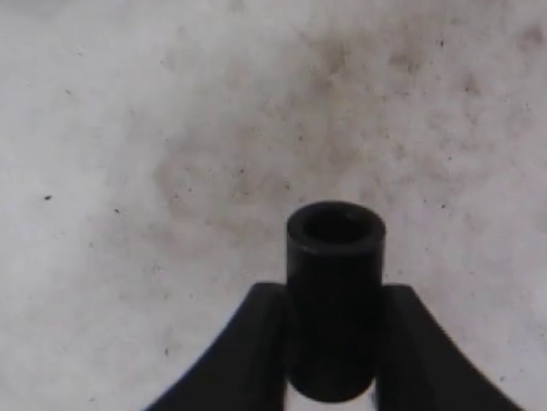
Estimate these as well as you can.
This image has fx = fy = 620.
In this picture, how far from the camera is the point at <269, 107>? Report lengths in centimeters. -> The depth is 24 centimeters.
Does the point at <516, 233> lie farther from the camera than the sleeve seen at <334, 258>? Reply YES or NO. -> YES
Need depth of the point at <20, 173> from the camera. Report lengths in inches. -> It's roughly 10 inches from the lens.
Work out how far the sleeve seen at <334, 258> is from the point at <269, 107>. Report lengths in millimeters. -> Estimated: 145 millimeters.
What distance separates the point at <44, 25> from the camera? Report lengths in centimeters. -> Around 25 centimeters.
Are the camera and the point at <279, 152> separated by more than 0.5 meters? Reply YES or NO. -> NO
